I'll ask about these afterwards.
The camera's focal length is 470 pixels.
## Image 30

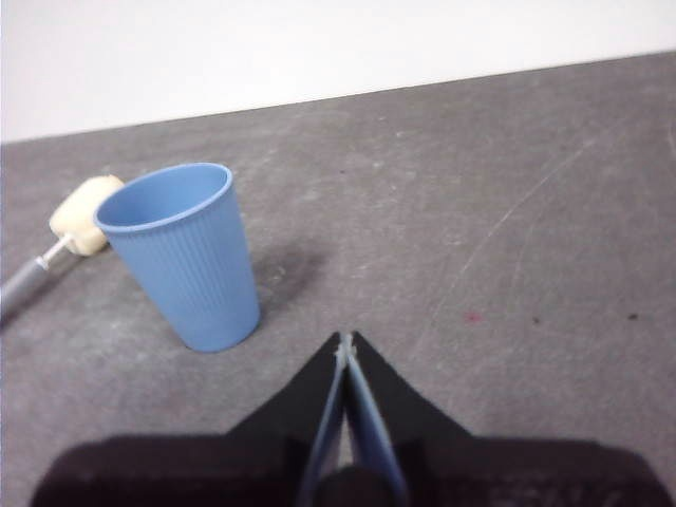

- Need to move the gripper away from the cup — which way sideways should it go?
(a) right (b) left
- a
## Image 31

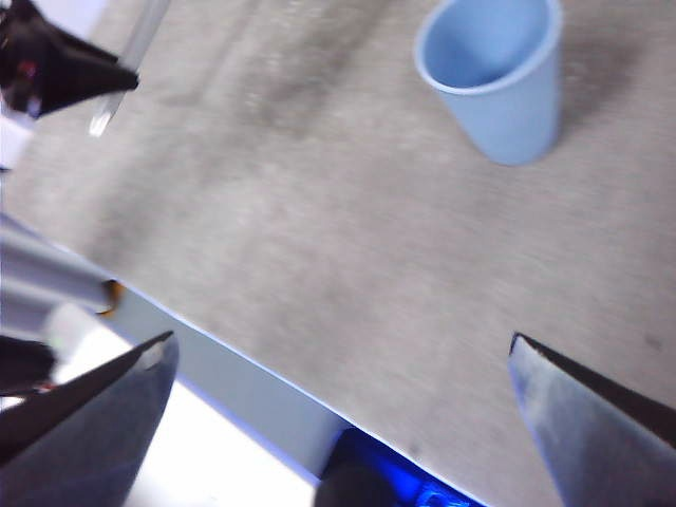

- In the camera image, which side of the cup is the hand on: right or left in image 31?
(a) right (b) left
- b
